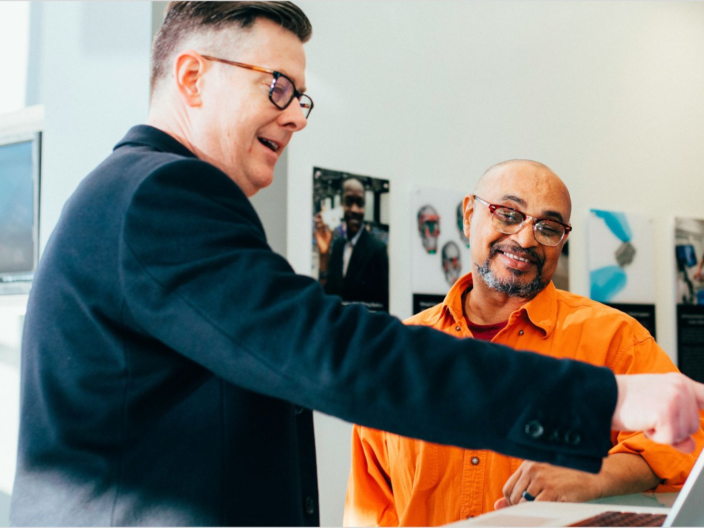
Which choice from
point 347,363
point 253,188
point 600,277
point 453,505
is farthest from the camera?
point 600,277

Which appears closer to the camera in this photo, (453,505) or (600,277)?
(453,505)

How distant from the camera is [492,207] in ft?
7.78

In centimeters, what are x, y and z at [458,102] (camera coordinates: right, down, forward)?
(58, -89, 442)

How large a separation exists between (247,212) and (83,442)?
362 millimetres

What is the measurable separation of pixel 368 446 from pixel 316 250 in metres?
1.73

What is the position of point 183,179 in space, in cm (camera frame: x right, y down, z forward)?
(-21, -11, 104)

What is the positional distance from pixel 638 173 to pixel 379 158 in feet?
6.75

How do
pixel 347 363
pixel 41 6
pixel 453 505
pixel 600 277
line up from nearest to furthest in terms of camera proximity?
pixel 347 363 → pixel 453 505 → pixel 41 6 → pixel 600 277

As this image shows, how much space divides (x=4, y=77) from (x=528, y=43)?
2820 mm

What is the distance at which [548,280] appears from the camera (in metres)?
2.36

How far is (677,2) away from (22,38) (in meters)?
4.24

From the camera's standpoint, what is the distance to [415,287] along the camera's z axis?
164 inches

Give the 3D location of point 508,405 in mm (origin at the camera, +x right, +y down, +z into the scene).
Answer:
(185, 168, 952)

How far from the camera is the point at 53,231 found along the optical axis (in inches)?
44.8

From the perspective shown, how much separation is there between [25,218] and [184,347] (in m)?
3.31

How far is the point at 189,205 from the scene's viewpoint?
102 centimetres

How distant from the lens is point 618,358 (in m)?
2.15

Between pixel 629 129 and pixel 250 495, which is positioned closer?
pixel 250 495

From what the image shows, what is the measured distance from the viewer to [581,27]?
5038 millimetres

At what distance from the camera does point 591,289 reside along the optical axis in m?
4.90

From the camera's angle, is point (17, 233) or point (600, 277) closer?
point (17, 233)

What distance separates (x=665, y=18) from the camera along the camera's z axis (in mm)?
5524
